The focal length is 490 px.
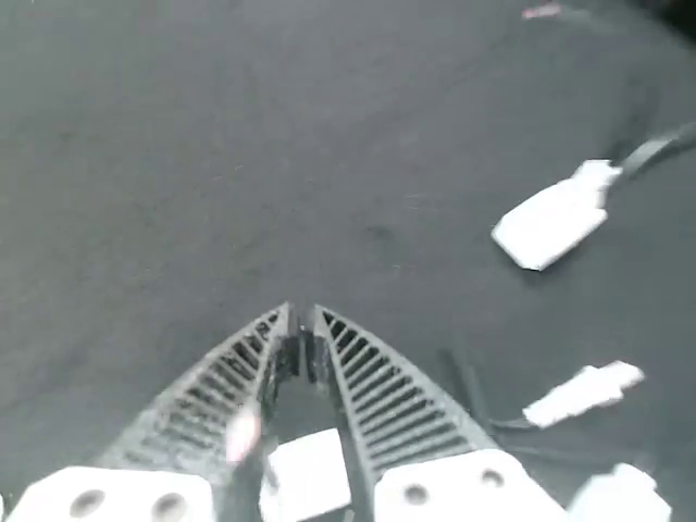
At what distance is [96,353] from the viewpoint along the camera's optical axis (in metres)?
0.25

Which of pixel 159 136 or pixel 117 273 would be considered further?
pixel 159 136

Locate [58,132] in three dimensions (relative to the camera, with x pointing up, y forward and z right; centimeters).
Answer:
(7.8, 31.6, -18.1)

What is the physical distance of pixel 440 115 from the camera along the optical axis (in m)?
0.33

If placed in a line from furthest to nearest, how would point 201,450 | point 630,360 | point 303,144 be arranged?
point 303,144 > point 630,360 > point 201,450

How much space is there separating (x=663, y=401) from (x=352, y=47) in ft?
0.95

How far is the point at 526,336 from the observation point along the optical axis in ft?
0.85

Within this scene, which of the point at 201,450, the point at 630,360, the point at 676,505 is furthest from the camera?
the point at 630,360

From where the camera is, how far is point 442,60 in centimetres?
34.8

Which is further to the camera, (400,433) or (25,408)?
(25,408)

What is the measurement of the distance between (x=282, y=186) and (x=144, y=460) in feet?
0.75

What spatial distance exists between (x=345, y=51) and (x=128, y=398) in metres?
0.26

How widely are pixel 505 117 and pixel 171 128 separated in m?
0.22

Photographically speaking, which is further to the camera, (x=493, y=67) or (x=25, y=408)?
(x=493, y=67)

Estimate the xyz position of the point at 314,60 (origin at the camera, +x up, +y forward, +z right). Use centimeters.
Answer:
(13.5, 34.6, -1.9)

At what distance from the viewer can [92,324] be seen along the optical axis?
260mm

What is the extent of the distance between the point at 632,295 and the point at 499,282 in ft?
0.24

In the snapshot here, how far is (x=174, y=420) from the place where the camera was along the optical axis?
91 mm

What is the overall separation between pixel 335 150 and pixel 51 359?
19.6cm

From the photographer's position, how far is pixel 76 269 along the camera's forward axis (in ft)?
0.90

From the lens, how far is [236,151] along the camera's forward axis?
1.019 feet

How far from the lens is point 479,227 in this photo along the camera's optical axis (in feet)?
0.95

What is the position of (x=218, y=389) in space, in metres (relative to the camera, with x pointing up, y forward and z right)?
(-0.027, 0.100, -0.025)
